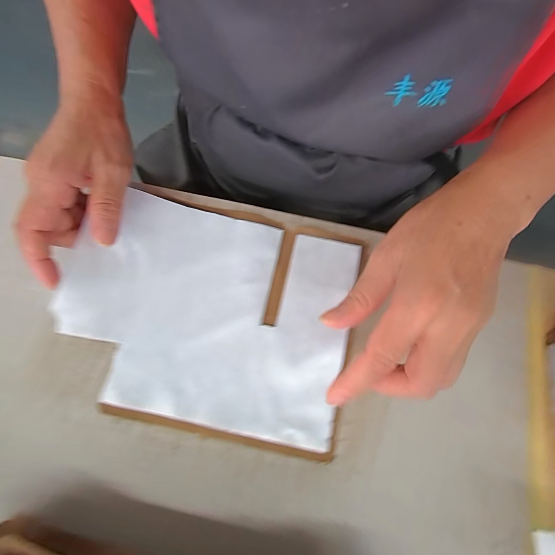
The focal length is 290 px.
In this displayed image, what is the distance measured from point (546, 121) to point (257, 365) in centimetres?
26.7

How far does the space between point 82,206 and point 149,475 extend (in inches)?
8.54

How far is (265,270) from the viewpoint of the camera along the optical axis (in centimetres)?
26.8

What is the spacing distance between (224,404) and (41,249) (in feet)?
0.584

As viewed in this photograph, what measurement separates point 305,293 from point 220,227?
10.0 cm

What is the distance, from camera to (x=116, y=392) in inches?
9.18

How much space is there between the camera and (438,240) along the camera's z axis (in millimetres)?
166

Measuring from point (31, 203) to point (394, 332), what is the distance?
0.823 feet

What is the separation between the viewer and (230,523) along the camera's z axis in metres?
0.211

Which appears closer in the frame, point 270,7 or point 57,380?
point 270,7

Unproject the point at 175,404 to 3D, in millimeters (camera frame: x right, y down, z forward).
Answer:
(-82, 102, 234)

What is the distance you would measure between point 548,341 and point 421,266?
19.5 cm

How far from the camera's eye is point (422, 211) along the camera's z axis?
18.2cm

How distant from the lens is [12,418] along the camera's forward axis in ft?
0.760

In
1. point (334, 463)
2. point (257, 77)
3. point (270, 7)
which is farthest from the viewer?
point (334, 463)

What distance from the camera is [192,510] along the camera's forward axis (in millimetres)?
212

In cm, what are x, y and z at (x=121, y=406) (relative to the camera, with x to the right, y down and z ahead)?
(-12.4, 10.2, 23.2)

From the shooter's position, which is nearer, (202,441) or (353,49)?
(353,49)

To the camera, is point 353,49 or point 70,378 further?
point 70,378

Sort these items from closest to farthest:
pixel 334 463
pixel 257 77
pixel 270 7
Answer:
pixel 270 7
pixel 257 77
pixel 334 463

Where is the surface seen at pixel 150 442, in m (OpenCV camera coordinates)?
(-0.100, 0.130, 0.230)

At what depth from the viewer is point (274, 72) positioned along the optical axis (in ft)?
0.611

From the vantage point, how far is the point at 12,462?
219mm
